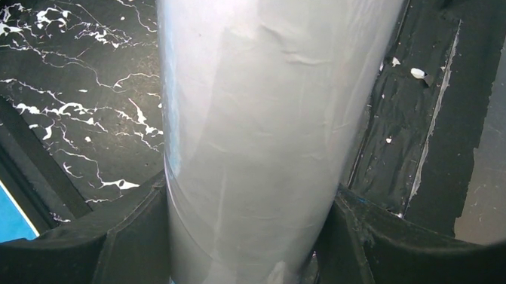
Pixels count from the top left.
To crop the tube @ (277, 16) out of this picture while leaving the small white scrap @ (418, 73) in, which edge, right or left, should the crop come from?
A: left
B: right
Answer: A
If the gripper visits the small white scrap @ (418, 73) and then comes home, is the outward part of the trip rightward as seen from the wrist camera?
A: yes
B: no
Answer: A
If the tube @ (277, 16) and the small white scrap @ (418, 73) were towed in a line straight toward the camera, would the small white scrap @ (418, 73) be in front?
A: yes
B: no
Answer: B
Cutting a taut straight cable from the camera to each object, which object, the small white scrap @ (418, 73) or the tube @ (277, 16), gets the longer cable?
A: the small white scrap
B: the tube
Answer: A
